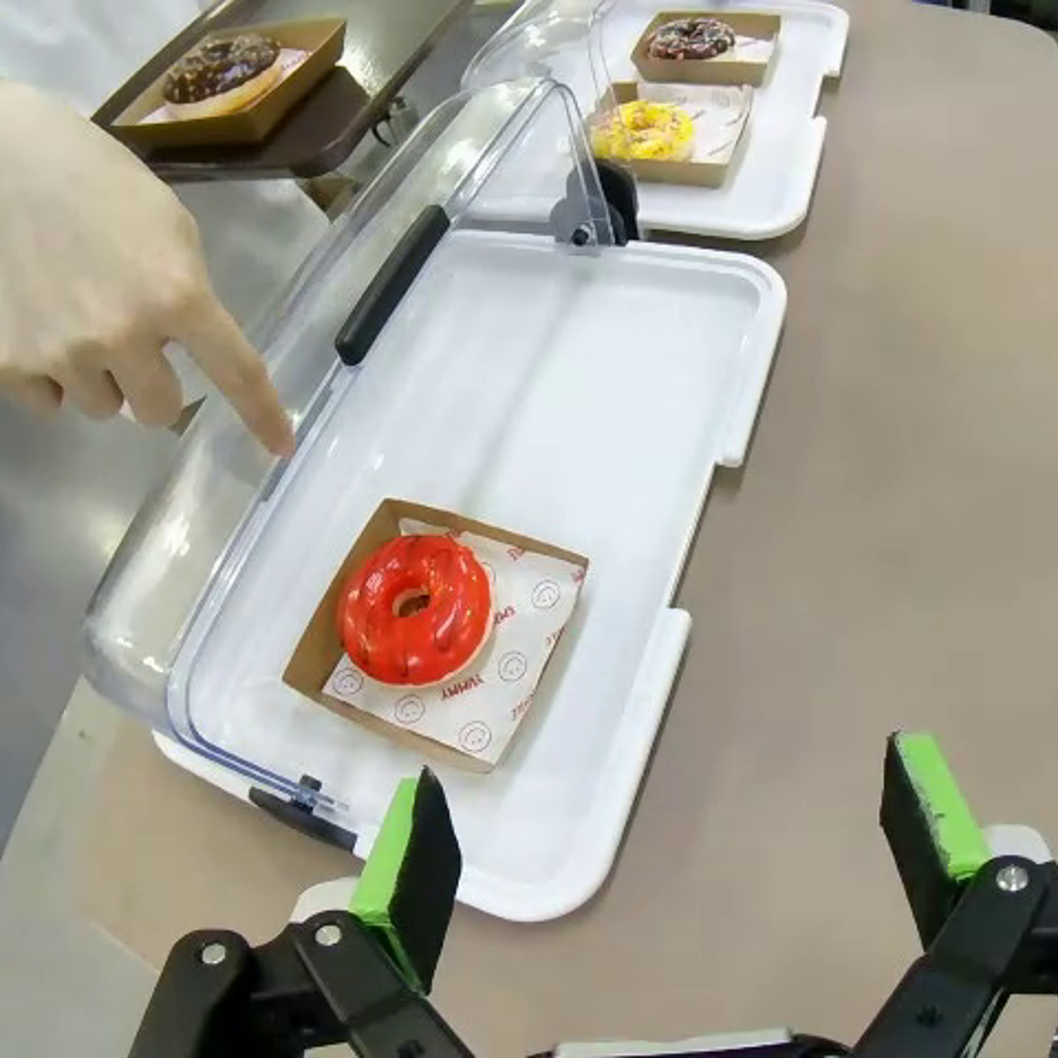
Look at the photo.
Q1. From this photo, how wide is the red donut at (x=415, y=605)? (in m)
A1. about 0.083 m

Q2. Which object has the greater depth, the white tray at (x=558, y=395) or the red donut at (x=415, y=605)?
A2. the white tray

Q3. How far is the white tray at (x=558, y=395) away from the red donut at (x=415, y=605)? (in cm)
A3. about 18.6 cm

